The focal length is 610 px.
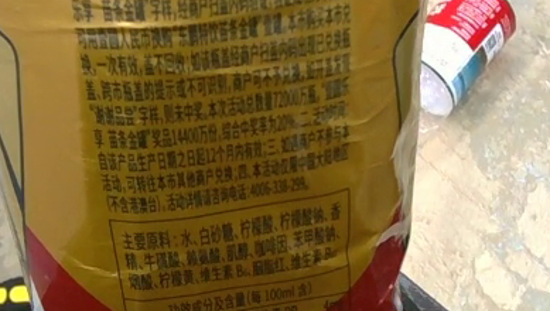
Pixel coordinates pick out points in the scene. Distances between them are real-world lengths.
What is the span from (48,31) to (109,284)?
30 mm

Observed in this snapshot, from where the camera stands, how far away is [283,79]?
0.222ft

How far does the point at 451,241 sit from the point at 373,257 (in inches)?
14.64

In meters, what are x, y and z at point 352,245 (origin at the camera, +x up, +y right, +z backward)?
(-0.012, 0.010, -0.079)

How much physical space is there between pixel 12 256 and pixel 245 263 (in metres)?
0.485

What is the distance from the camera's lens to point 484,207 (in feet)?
1.449

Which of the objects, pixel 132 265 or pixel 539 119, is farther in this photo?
pixel 539 119

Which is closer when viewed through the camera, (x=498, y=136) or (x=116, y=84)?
(x=116, y=84)

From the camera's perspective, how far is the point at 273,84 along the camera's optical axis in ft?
0.221

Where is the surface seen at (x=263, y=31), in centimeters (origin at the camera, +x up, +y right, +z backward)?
(1.3, -0.1, -6.5)

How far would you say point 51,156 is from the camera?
0.223 feet

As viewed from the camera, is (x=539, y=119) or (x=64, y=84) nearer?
(x=64, y=84)

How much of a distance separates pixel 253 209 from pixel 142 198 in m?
0.013

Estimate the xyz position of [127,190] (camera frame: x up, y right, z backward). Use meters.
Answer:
(-0.004, -0.016, -0.068)

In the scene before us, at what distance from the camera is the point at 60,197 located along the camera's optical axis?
0.070 metres

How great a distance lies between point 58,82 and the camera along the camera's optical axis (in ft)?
0.211

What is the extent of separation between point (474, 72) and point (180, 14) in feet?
1.451

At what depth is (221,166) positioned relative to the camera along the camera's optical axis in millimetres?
69

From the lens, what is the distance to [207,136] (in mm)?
68

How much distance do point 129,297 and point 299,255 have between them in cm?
2.1

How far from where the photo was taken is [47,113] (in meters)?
0.066
